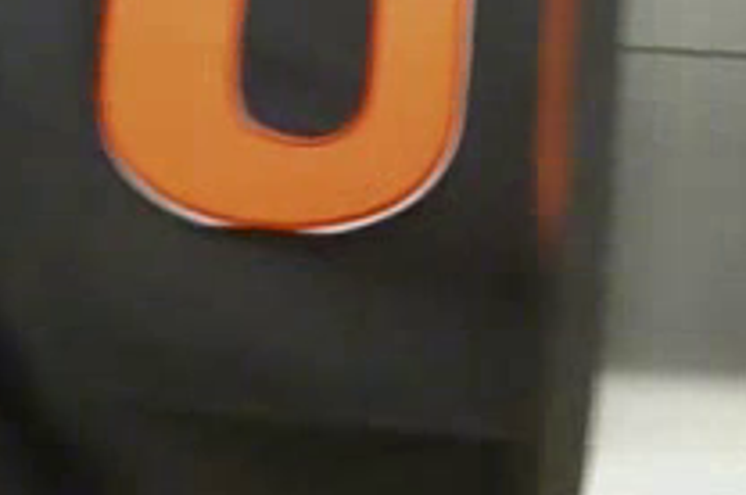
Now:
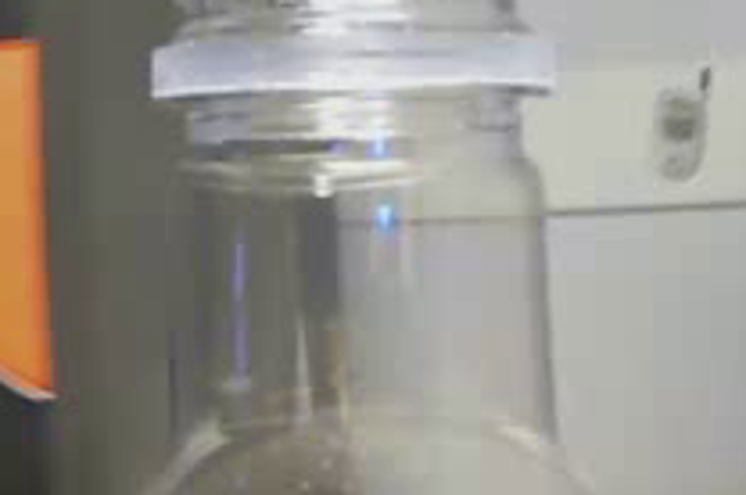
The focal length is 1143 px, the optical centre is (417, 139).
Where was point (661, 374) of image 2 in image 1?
out of view
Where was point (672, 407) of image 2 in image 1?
out of view
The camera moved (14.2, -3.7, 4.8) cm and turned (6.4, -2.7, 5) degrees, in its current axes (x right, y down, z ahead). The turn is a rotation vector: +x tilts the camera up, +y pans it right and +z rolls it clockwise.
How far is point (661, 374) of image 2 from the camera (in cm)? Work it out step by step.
Same point in image 1: out of view, so can't triangulate
Depth: about 49.4 cm
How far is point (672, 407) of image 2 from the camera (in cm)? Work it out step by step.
Same point in image 1: out of view, so can't triangulate
Depth: about 49.3 cm
